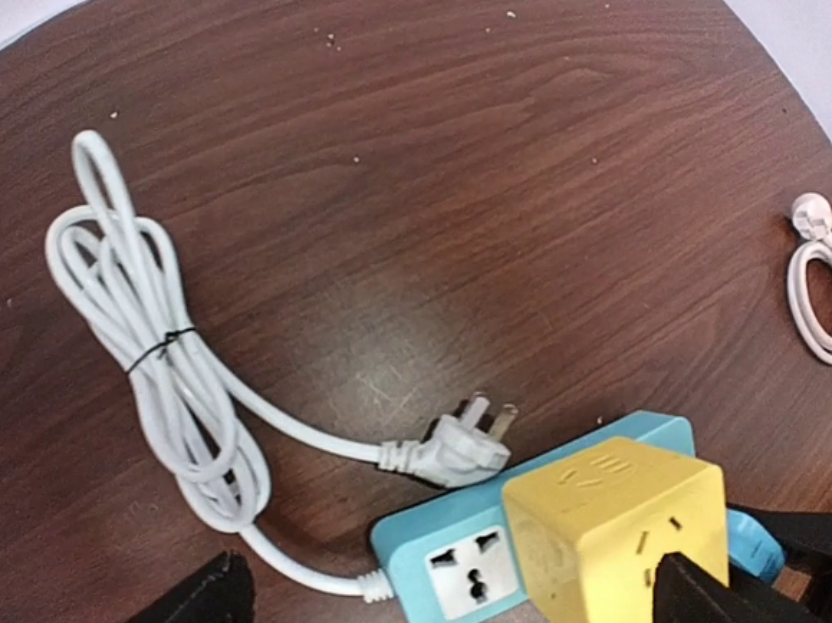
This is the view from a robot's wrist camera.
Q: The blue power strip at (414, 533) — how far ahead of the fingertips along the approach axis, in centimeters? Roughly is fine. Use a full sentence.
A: Only counting the approach direction, the blue power strip at (414, 533) is forward of the fingertip plane by 7 cm.
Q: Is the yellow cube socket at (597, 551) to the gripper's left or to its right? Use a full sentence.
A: The lateral correction needed for the yellow cube socket at (597, 551) is to the right.
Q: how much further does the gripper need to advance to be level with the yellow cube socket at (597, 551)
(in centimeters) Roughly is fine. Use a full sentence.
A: The axial distance from the jaws to the yellow cube socket at (597, 551) is 2 cm.
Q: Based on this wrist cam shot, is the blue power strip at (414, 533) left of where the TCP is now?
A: yes
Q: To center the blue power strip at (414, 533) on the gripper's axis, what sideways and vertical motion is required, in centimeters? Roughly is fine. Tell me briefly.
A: Shift 1 cm to the left and 6 cm down.
